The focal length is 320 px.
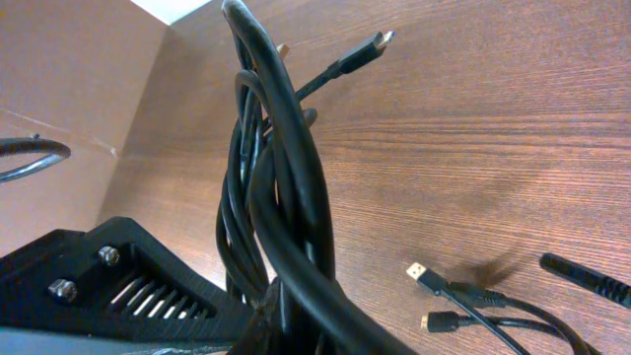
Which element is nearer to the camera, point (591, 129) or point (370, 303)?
point (591, 129)

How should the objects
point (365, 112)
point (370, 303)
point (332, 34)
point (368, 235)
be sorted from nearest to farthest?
1. point (370, 303)
2. point (368, 235)
3. point (365, 112)
4. point (332, 34)

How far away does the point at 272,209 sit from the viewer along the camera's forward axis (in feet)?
0.254

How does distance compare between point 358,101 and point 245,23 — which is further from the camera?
point 358,101

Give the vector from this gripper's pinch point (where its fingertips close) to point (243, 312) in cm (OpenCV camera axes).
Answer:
(-2.6, 1.6, 2.4)

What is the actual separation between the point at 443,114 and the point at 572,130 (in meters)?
0.106

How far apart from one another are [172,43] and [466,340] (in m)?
0.974

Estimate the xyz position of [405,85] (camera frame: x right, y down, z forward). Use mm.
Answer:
(105, -104, 362)

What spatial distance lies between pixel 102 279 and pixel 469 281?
0.258 m

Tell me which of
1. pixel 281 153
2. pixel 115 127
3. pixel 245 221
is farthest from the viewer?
pixel 115 127

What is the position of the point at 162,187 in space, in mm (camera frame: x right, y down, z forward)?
(-313, 22, 664)

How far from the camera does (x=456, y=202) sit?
0.288m

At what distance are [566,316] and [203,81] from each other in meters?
0.700

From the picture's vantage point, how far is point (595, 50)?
0.257m

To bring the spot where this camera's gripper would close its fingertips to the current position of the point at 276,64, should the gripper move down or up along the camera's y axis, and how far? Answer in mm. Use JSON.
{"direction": "up", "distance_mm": 65}

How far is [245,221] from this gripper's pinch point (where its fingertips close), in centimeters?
7.5

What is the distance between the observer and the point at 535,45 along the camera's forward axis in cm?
28.6

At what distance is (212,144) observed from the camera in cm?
59.0

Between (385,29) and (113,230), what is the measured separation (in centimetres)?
38.9

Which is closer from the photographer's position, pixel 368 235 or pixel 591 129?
pixel 591 129

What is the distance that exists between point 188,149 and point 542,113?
1.907 ft

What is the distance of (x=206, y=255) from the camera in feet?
1.636

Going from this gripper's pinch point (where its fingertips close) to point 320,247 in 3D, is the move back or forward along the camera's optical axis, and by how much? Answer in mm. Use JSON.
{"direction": "back", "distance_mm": 21}

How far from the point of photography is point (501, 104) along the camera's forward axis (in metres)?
0.289

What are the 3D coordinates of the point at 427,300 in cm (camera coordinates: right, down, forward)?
(10.0, 10.8, 27.9)

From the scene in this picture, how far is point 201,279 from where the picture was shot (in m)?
0.127

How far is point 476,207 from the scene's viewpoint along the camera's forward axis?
0.908ft
